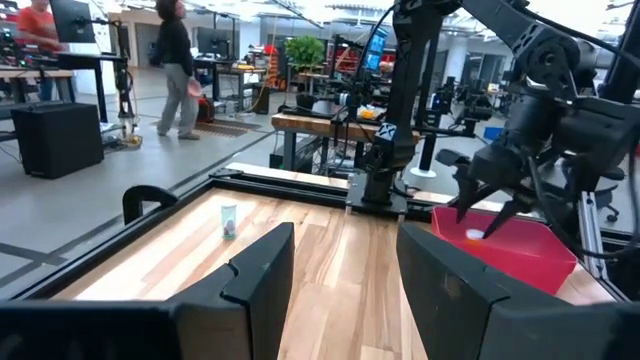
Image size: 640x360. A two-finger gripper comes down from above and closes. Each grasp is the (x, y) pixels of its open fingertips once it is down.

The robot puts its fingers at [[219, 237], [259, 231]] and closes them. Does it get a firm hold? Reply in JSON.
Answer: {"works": false, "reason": "misses"}

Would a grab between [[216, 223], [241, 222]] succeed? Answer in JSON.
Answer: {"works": true}

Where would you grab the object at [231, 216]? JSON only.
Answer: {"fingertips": [[209, 226], [247, 219]]}

